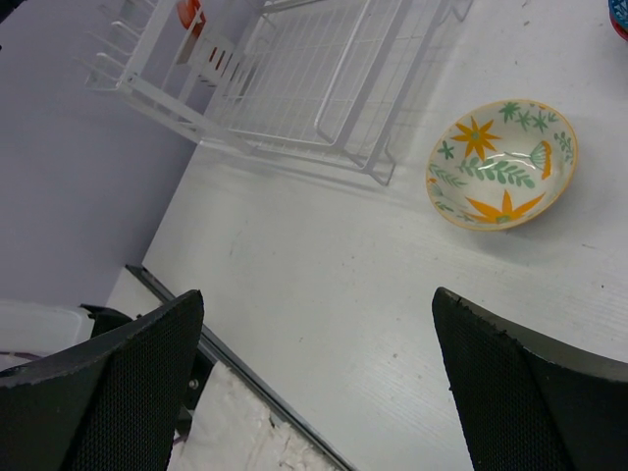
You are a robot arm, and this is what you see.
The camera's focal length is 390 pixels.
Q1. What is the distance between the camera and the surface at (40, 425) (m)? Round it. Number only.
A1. 0.06

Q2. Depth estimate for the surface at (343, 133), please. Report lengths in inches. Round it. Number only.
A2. 15

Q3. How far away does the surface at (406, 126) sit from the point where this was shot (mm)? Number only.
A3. 461

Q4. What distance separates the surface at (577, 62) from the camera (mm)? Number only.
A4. 359

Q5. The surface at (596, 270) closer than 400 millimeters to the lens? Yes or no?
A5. Yes

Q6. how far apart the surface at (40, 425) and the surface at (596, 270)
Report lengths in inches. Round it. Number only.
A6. 14

